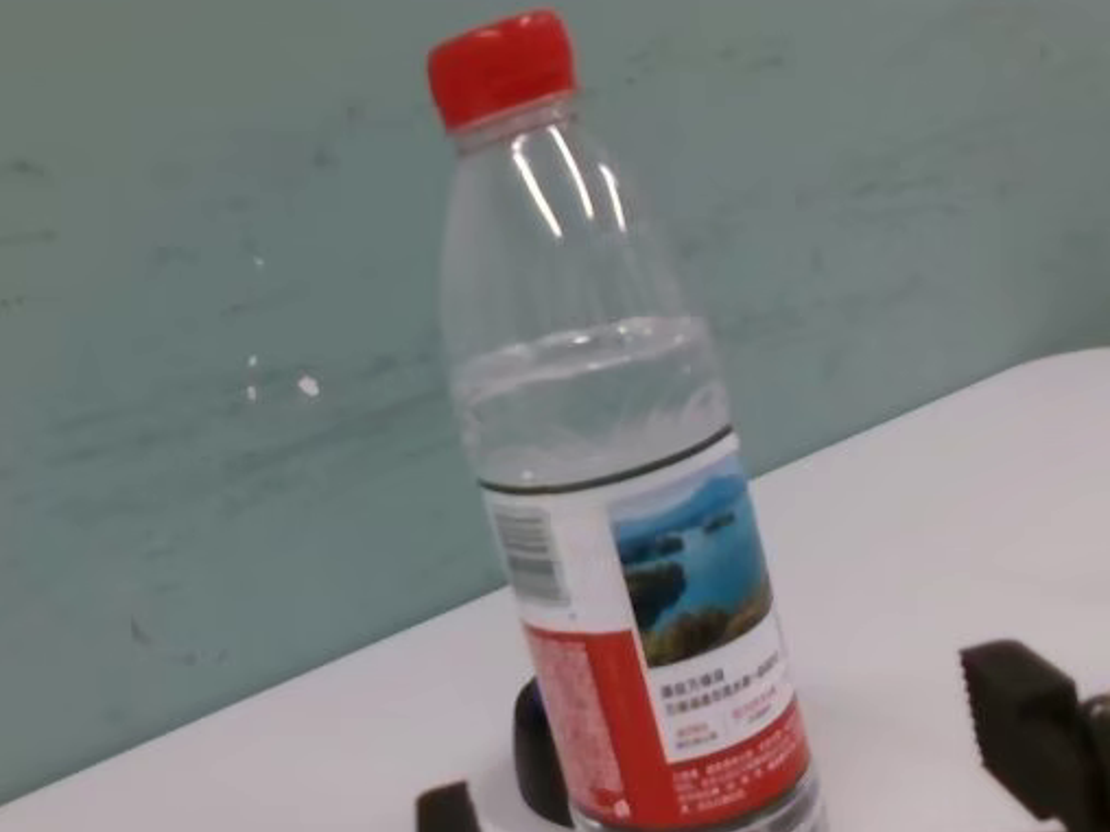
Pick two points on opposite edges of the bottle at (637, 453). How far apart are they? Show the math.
True span ≈ 5.8 cm
Edges: (486, 498), (730, 427)
Span in pixels = sqrt((730 - 486)^2 + (498 - 427)^2) = 254 px
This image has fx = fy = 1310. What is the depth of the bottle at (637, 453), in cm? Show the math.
Depth = focal length * true span / span in pixels = 1310 * 5.8 / 254 = 29.9 cm
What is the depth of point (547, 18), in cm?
28.9
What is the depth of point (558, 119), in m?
0.29
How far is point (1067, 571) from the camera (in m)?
0.49
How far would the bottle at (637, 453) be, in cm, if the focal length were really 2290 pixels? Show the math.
Depth = focal length * true span / span in pixels = 2290 * 5.8 / 254 = 52.3 cm
